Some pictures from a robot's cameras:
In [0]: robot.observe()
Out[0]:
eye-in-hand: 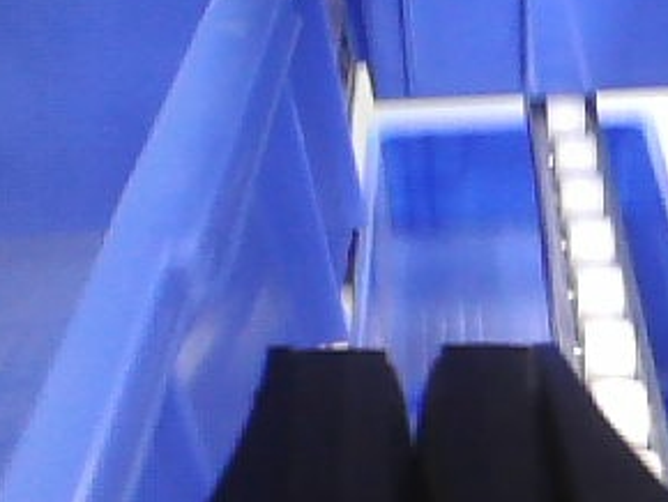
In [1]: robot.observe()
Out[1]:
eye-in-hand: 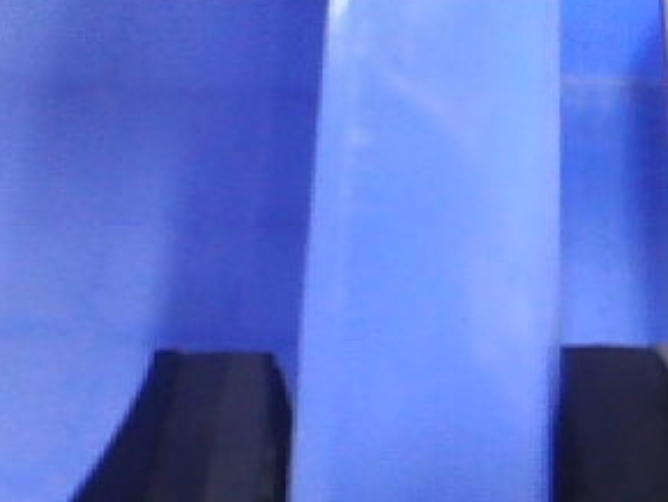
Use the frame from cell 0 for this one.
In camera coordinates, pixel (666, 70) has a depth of six hundred eight millimetres.
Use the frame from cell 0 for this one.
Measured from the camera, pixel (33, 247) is five hundred fourteen millimetres away.
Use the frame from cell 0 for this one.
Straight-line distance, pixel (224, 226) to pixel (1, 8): two hundred thirty-seven millimetres.
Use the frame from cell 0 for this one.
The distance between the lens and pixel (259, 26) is two hundred ninety-seven millimetres.
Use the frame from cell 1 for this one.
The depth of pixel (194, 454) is ninety-nine millimetres.
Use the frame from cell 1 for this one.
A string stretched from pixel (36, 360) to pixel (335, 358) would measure one hundred ninety-five millimetres.
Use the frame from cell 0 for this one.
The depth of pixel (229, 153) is two hundred sixty-three millimetres.
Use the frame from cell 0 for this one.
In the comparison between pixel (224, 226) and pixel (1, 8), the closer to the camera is pixel (224, 226).
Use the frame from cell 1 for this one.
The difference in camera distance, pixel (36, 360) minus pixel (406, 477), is one hundred eighty-two millimetres.
